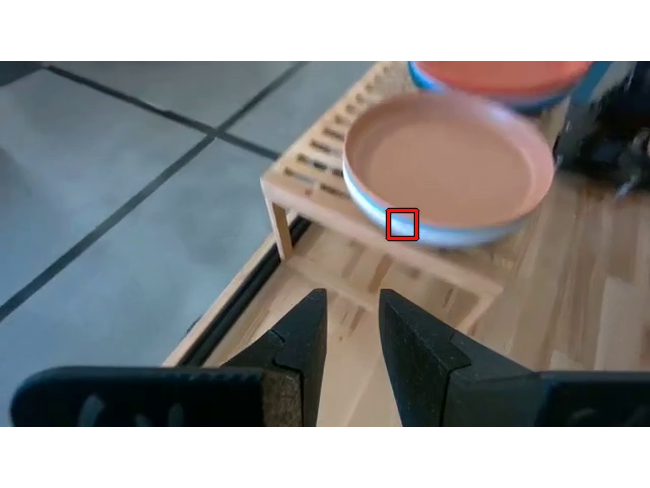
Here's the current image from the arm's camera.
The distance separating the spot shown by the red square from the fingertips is 17 cm.
